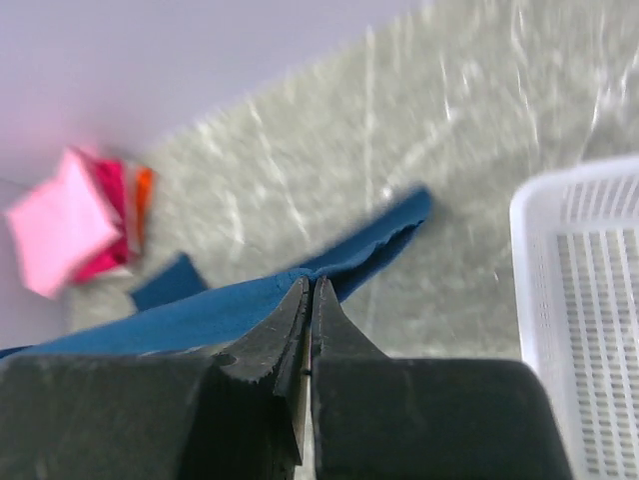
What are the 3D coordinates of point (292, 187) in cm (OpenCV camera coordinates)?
(-5.8, -8.2, 63.7)

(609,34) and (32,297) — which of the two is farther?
(32,297)

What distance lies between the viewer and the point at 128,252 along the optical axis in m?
0.734

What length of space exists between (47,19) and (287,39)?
1.063ft

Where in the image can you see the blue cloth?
(200, 310)

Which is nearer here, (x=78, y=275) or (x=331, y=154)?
(x=331, y=154)

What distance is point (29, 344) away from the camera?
0.795 meters

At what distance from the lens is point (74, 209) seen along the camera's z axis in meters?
0.730

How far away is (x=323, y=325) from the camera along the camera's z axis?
0.096 meters

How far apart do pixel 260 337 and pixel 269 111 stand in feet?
2.126

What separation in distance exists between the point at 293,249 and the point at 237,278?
11.5 centimetres

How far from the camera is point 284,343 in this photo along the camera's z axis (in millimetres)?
85

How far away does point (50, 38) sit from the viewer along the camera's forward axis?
21.29 inches

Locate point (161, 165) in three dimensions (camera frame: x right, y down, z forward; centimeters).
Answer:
(-33.4, -14.5, 78.5)

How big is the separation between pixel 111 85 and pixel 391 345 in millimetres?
605

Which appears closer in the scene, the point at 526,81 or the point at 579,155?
the point at 579,155

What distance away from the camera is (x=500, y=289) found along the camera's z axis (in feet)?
1.568

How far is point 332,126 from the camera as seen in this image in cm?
62.2
